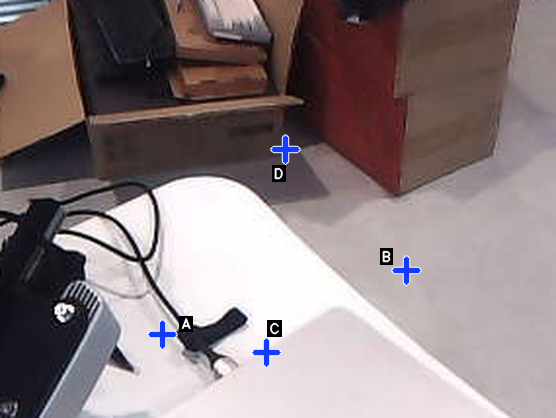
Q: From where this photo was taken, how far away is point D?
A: 6.5 ft
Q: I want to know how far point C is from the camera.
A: 1.7 ft
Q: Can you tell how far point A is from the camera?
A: 1.9 ft
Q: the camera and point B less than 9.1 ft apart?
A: yes
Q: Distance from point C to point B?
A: 3.8 ft
